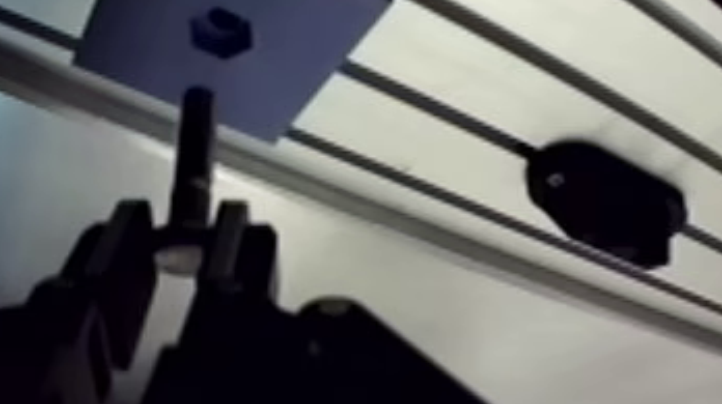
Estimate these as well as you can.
> What is the true 3D distance from the point at (258, 96) to the point at (46, 117) (centimetres)? Roughly is fine. Don't use digits.
Fourteen centimetres.
> When you look at this photo, can you tell me which of the two, the point at (559, 17) or the point at (258, 96), is positioned farther away from the camera that took it?
The point at (559, 17).
> Compared to the point at (75, 79), how much farther from the lens is the point at (563, 332) (centimetres)? Roughly is fine. Don't use digits.
Sixteen centimetres.
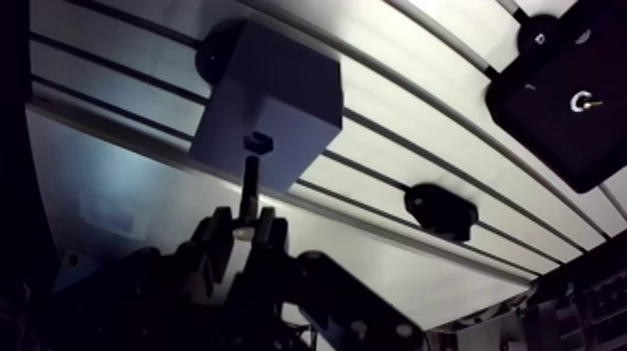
> What is the true 3D distance from the point at (227, 98) to the point at (582, 326) (centimetres)? Roughly is fine. Don't use digits.
Four hundred thirty-four centimetres.
> When you look at this photo, can you tell me which of the two, the point at (133, 107) or the point at (227, 98), is positioned farther away from the camera that took it?
The point at (133, 107).
> Compared to the point at (310, 54), how much farther from the lens is the point at (141, 224) (centimetres)? Roughly is fine. Don't use digits.
Nineteen centimetres.
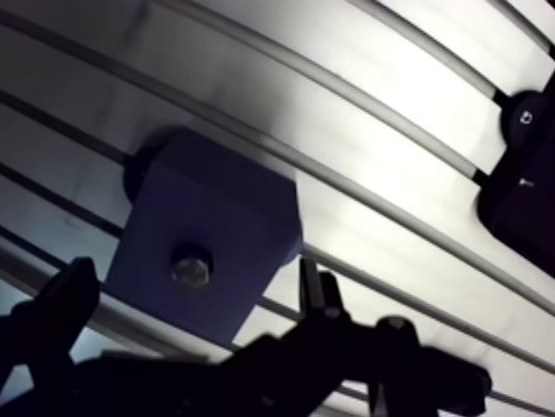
> What is the true 3D distance from the point at (418, 134) to the point at (226, 83) (centimetres)? Roughly is fine. Don't use digits.
Twelve centimetres.
> When you look at this photo, can you tell me which of the two, the point at (361, 24) or the point at (6, 185), is positioned farther away from the camera that took it?
The point at (6, 185).
> Compared to the point at (178, 227), how much farther from the lens is the point at (418, 134) (centimetres)? Roughly is fine. Don't use digits.
Six centimetres.
